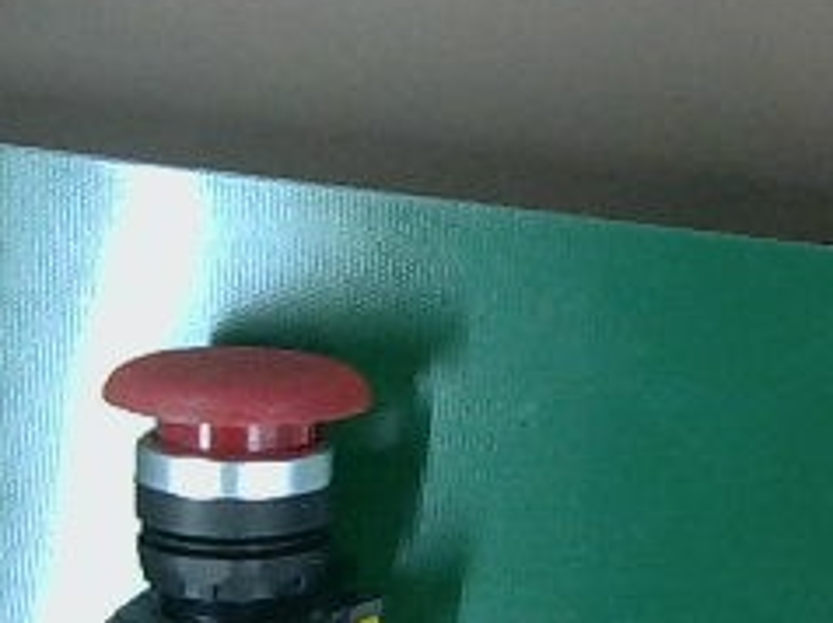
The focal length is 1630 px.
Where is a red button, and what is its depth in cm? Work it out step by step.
Pixel: (225, 400)
Opposite edges: (110, 402), (369, 402)
Span in the image = 369 - 110 = 259 px
Real span ~ 3.8 cm
Depth = focal length * real span / span in the image = 1630 * 3.8 / 259 = 23.9 cm
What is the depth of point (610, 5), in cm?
32.1
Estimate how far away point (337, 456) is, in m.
0.264
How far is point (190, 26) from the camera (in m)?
0.333
